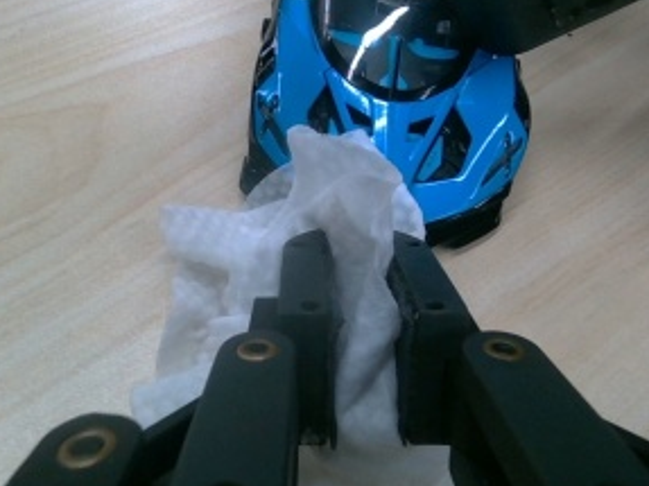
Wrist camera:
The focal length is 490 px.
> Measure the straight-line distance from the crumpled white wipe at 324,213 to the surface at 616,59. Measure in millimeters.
136 millimeters
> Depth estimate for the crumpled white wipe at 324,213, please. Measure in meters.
0.091 meters
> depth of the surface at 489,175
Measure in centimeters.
11.5 centimeters
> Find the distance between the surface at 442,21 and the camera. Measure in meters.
0.124 meters
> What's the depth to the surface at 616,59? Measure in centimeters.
16.7 centimeters
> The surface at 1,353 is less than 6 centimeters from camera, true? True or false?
False
